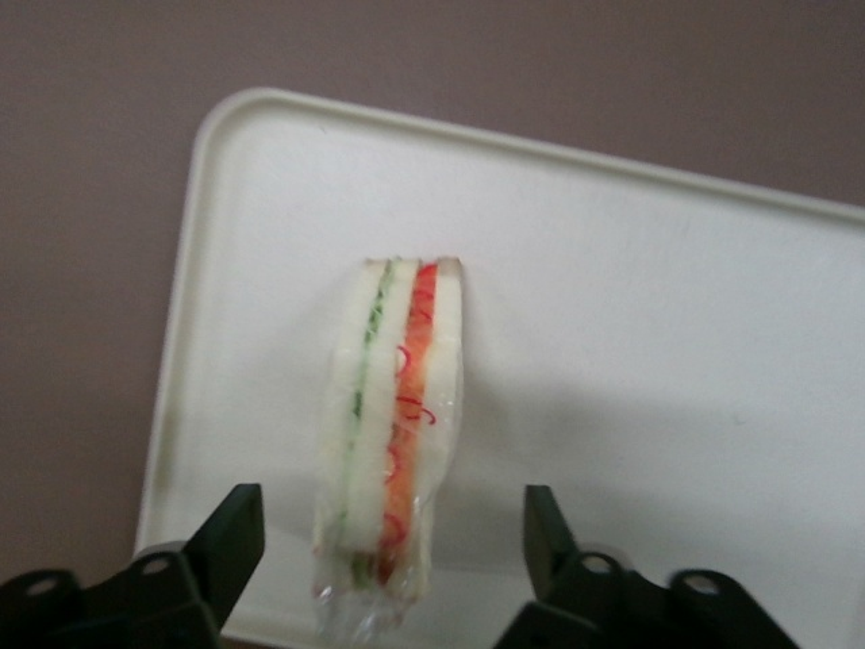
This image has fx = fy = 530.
(1) In the image seen by the wrist camera, must the arm shift upward or downward to aim at the tray seen at [649, 340]?
Solution: Up.
(2) Figure out whether the tray seen at [649, 340] lies left or right of the hand.
Solution: Right.
